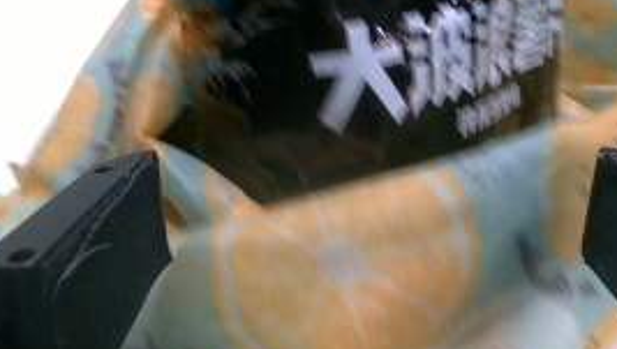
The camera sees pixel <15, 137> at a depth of 28.1 cm.
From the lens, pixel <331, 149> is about 11.4 cm away.
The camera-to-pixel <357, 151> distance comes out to 11.4 cm.
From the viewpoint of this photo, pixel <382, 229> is 9.9 cm away.
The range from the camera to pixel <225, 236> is 10.3 cm.
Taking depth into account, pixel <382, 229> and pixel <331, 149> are 2.4 cm apart.
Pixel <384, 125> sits 11.4 cm from the camera.
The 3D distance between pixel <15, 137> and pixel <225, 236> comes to 23.2 cm.
